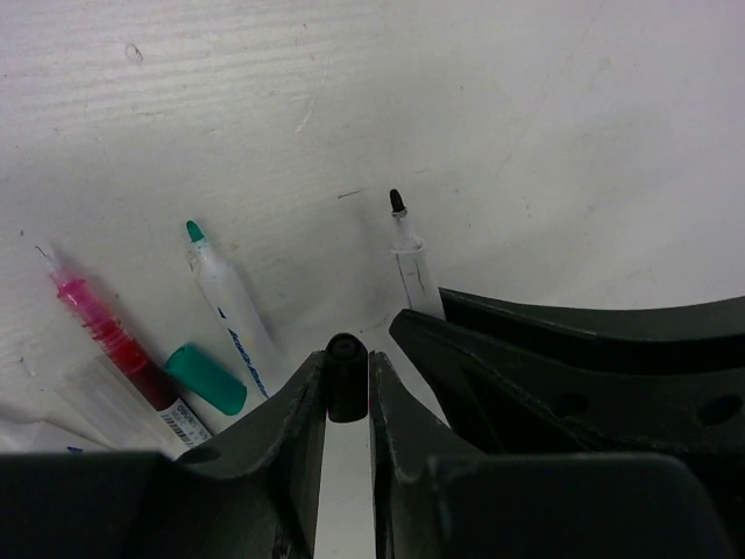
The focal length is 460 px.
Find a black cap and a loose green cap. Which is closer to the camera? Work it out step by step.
Black cap: pixel (346, 355), depth ≈ 12.8 cm
Loose green cap: pixel (205, 379), depth ≈ 16.3 cm
Depths: 12.8 < 16.3
Answer: black cap
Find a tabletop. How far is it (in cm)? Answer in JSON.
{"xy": [524, 105], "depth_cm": 20.6}
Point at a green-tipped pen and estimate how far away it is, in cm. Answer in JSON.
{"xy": [231, 305], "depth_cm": 16.6}
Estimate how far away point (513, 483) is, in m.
0.032
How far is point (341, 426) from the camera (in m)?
0.205
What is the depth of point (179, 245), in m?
0.153
